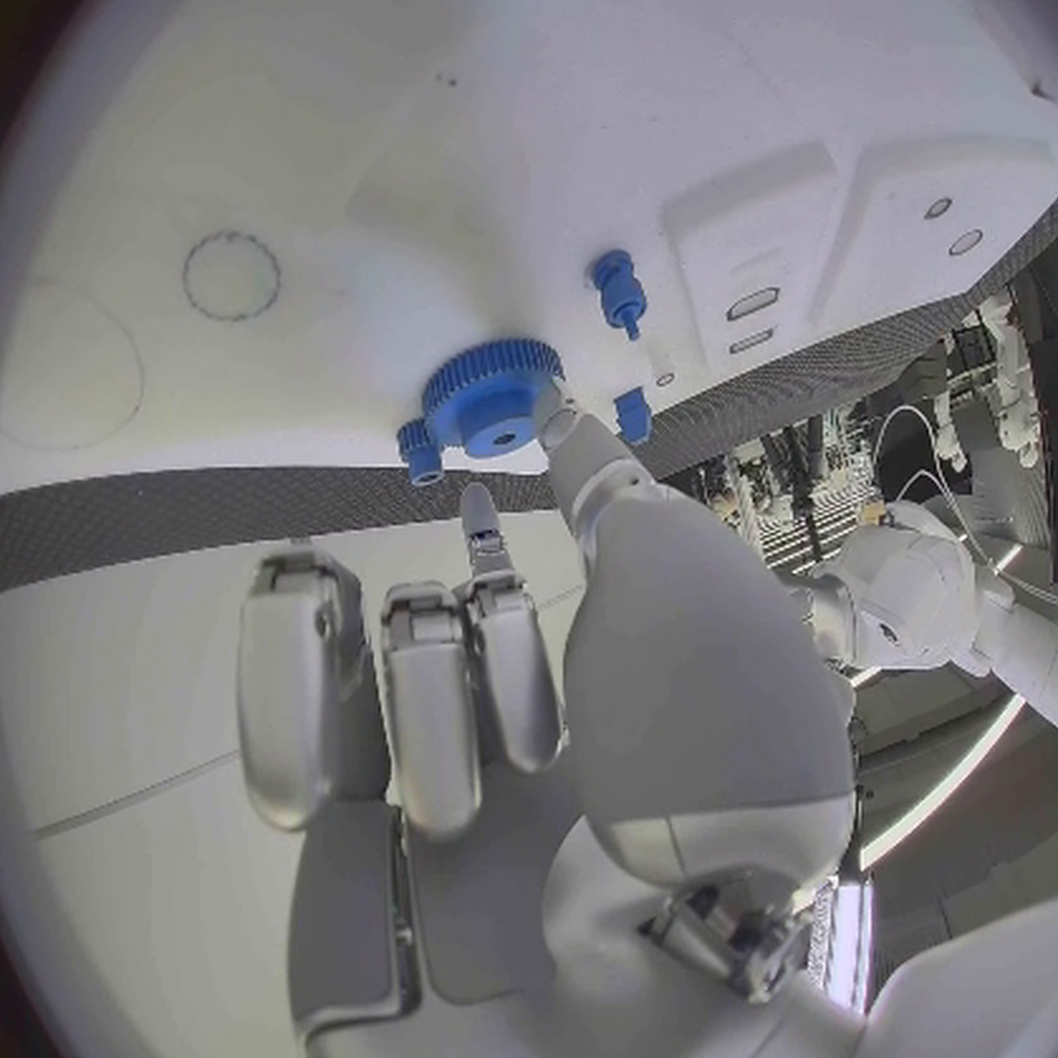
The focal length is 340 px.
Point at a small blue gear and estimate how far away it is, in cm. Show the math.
Pixel: (478, 405)
Edges: (469, 455), (508, 340)
Size in pixels = sqrt((508 - 469)^2 + (455 - 340)^2) = 121 px
Actual size: about 4.4 cm
Depth = focal length * actual size / size in pixels = 340 * 4.4 / 121 = 12.4 cm
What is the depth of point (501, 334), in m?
0.11
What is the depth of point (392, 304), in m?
0.08
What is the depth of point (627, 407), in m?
0.20
